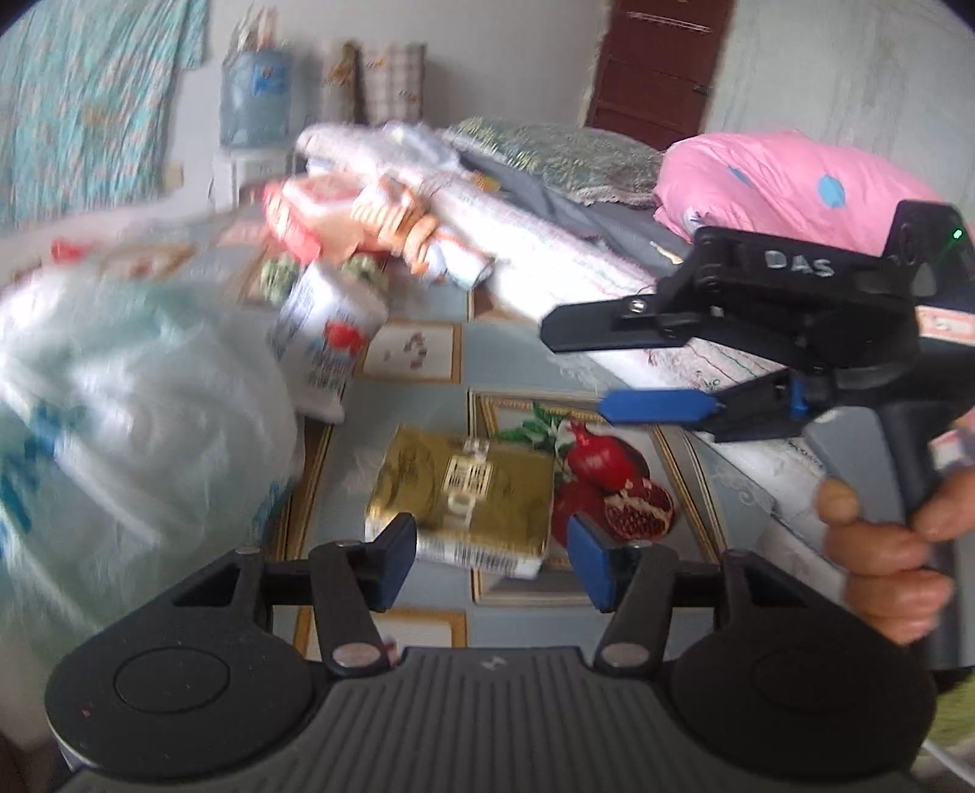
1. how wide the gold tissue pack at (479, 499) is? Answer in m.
0.074
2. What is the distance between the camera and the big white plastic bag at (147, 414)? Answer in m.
0.123
